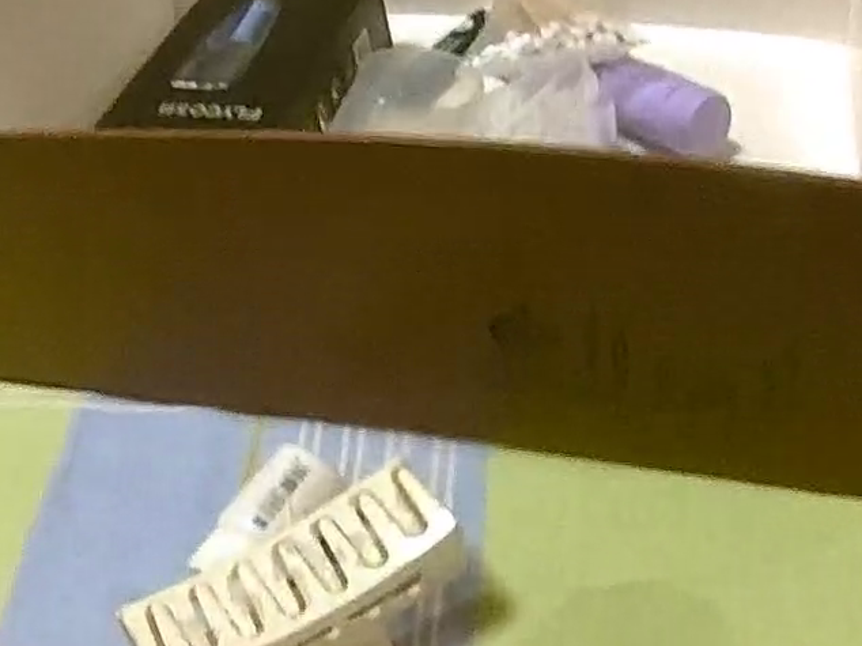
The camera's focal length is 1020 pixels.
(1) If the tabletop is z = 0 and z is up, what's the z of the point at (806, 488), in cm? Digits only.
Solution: 0.0
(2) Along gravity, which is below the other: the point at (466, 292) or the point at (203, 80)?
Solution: point at (203, 80)
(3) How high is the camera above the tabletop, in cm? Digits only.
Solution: 25.6
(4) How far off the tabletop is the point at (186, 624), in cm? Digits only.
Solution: 4.5
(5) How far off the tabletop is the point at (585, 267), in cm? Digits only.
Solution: 8.2
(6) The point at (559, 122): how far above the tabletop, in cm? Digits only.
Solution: 3.8
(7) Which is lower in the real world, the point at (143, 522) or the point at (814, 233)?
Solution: point at (143, 522)
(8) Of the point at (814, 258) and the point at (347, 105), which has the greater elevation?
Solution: point at (814, 258)
